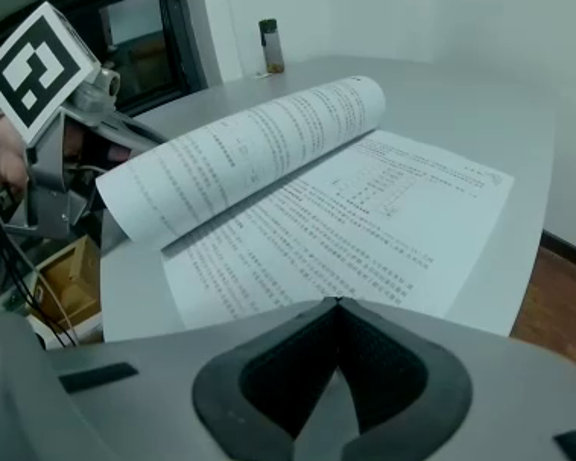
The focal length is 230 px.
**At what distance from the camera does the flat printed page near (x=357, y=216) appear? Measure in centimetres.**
Its depth is about 17.1 cm.

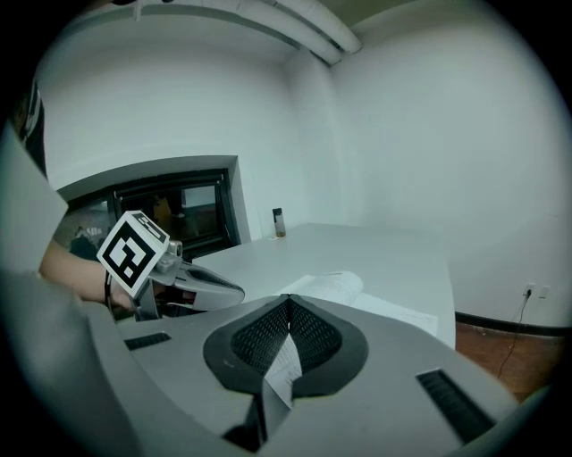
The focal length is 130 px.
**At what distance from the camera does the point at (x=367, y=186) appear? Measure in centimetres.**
Its depth is about 90.4 cm.

